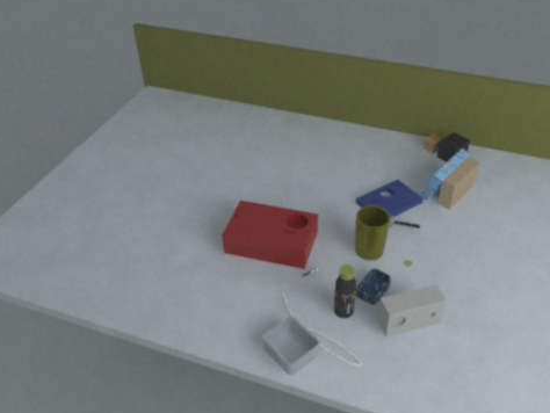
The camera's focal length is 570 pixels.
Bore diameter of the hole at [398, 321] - 3.3 cm
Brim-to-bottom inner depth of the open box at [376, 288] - 2.1 cm
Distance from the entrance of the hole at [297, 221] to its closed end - 2.3 cm
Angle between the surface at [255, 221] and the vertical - 90 degrees
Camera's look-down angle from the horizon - 41 degrees
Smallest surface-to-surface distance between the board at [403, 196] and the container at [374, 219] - 6.3 cm
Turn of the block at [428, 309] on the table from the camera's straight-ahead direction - 76 degrees
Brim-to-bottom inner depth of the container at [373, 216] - 10.0 cm
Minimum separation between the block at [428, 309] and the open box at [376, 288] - 4.0 cm
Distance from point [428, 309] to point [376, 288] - 14.7 cm
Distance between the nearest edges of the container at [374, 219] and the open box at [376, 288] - 4.3 cm
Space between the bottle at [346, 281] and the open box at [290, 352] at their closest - 8.7 cm
